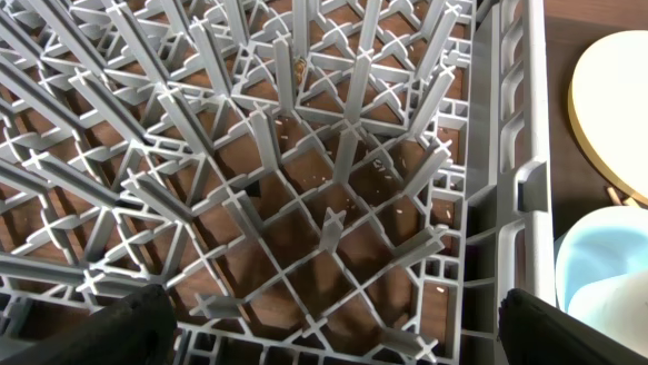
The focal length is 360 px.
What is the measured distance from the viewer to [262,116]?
0.669ft

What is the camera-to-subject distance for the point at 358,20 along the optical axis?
340mm

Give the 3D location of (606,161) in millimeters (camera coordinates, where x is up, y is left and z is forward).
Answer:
(17, -230, 283)

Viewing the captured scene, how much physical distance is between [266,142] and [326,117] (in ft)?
0.241

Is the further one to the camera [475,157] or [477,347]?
[475,157]

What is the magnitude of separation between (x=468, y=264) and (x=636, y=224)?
0.369 feet

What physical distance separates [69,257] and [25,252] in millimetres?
32

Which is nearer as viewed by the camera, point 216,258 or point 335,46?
point 216,258

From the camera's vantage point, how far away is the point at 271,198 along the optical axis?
0.277 meters

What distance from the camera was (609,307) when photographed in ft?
0.666

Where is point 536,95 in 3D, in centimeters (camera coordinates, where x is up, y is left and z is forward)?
(5.2, -12.5, 20.7)

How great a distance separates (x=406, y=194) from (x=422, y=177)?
0.035m

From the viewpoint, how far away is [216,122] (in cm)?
28.7

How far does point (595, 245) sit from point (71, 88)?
0.425 m

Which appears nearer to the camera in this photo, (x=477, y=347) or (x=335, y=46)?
(x=477, y=347)

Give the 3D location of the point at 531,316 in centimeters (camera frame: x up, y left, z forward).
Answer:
(-3.1, -4.7, 8.1)

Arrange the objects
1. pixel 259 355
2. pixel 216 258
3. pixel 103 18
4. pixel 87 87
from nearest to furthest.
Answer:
pixel 87 87, pixel 259 355, pixel 216 258, pixel 103 18

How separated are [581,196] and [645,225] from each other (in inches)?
2.28

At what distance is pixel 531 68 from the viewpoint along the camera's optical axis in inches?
8.50

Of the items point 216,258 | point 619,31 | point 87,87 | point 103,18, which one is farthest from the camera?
point 619,31

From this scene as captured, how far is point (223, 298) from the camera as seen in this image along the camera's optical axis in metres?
0.205

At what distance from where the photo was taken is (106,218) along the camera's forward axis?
0.259 metres

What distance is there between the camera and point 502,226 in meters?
0.213
